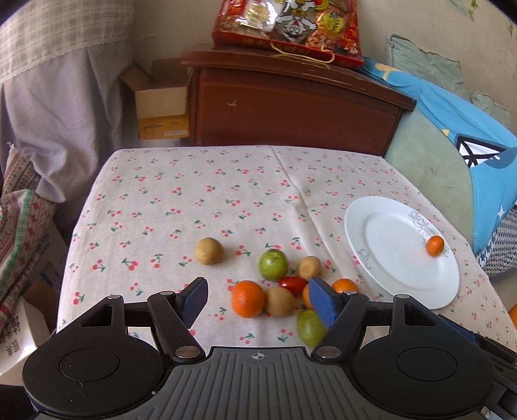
To grasp the green fruit, what opening width is needed?
Answer: 28 mm.
Depth-wise, the white plate or the red snack bag: which comes first?
Answer: The white plate.
I need to know which of the red tomato and the dark wooden cabinet is farther from the camera.
Answer: The dark wooden cabinet.
Out of the green fruit and the cardboard box, which is closer in?
Answer: The green fruit.
